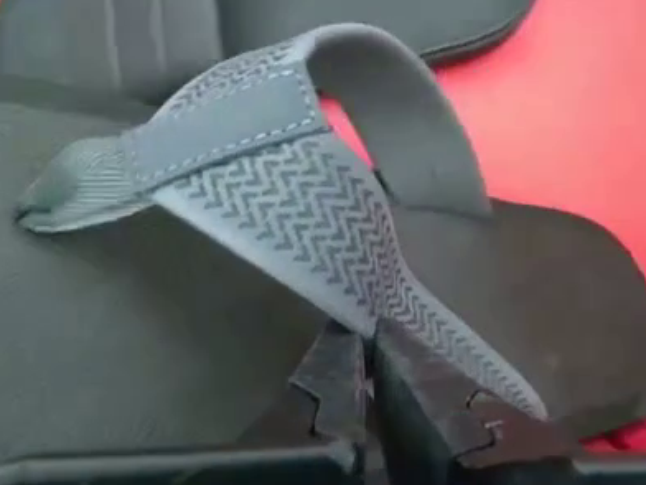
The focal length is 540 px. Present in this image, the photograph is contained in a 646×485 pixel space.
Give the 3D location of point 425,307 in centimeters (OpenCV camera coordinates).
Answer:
(2.3, 1.5, 12.0)

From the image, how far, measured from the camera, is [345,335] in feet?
0.311

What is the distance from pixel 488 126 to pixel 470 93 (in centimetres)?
1.7

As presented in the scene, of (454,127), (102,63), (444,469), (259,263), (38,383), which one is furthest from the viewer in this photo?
(102,63)

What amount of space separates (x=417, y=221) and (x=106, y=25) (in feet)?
0.454

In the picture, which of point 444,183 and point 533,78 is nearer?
point 444,183

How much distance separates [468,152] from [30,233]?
0.127 metres

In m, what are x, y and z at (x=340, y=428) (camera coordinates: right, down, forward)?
(0.002, 0.022, 0.062)

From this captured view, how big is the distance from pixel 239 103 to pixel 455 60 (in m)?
0.162

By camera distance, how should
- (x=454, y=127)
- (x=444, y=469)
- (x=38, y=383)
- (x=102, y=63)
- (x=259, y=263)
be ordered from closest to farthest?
(x=444, y=469) → (x=259, y=263) → (x=38, y=383) → (x=454, y=127) → (x=102, y=63)

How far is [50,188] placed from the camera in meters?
0.114

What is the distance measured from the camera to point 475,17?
21.8 cm

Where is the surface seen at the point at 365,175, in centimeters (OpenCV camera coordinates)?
(0.8, -1.3, 10.3)

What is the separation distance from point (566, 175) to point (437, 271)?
0.359 ft

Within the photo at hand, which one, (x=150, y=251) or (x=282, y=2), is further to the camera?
(x=282, y=2)

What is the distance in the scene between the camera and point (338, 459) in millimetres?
36

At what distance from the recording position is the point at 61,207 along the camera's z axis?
11.3 cm

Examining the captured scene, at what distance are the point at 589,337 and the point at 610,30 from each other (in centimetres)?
13.7

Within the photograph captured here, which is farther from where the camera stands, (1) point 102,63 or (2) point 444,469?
(1) point 102,63

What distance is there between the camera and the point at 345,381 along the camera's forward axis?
75 millimetres

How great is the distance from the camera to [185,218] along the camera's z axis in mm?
95

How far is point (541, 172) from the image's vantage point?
0.241 meters

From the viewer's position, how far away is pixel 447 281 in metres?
0.171
